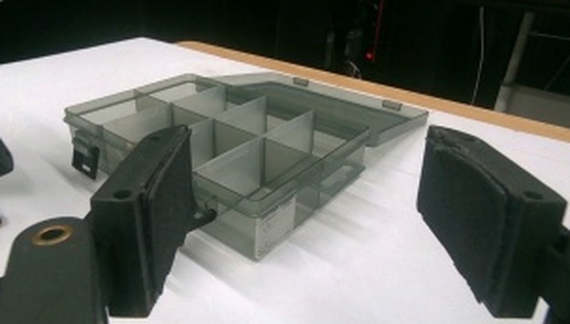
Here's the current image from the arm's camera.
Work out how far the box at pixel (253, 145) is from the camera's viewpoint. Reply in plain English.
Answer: About 270 mm from the camera.
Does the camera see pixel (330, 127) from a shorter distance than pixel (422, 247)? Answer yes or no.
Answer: No
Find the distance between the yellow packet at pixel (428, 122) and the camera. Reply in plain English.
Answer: I can't tell, because I don't see any yellow packet.
